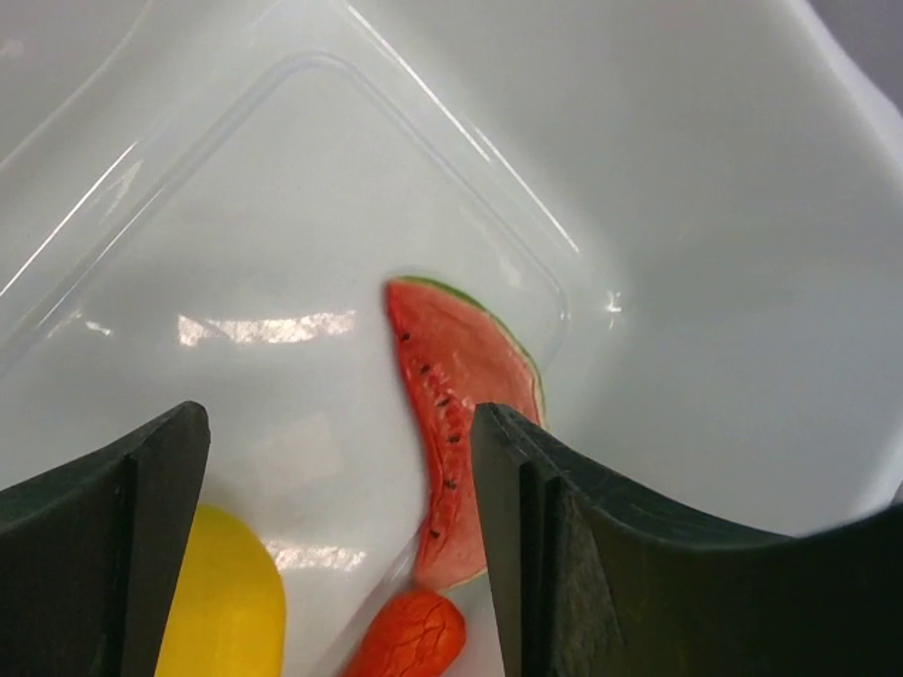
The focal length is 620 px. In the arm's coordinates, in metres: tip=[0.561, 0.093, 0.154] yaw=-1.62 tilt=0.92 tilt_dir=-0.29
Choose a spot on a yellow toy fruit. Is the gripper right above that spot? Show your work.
Yellow toy fruit: at (226, 623)
Spot straight below the gripper: (256, 383)
Offset right in the picture ~ -0.018 m
Offset up in the picture ~ -0.086 m
Picture right, in the arm's axes = (cos(yaw), sin(yaw)) = (cos(-1.62), sin(-1.62)) = (-0.049, -0.999)
Picture up, in the arm's axes = (-sin(yaw), cos(yaw)) = (0.999, -0.049)
Move = offset right * picture right + offset up * picture up = -0.018 * (-0.049, -0.999) + (-0.086) * (0.999, -0.049) = (-0.085, 0.022) m
New position = tip + move = (0.561, 0.093) + (-0.085, 0.022) = (0.476, 0.115) m
Distance to move = sqrt((-0.085)**2 + 0.022**2) = 0.088 m
Lined up (within 0.02 m)? 0.088 >= 0.02, so no
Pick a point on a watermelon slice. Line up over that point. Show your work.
Watermelon slice: at (465, 363)
Spot straight below the gripper: (256, 383)
Offset right in the picture ~ 0.092 m
Offset up in the picture ~ 0.009 m
Picture right, in the arm's axes = (cos(yaw), sin(yaw)) = (cos(-1.62), sin(-1.62)) = (-0.049, -0.999)
Picture up, in the arm's axes = (-sin(yaw), cos(yaw)) = (0.999, -0.049)
Move = offset right * picture right + offset up * picture up = 0.092 * (-0.049, -0.999) + 0.009 * (0.999, -0.049) = (0.004, -0.092) m
New position = tip + move = (0.561, 0.093) + (0.004, -0.092) = (0.565, 0.001) m
Distance to move = sqrt(0.004**2 + (-0.092)**2) = 0.092 m
Already lined up (within 0.02 m)? 0.092 >= 0.02, so no
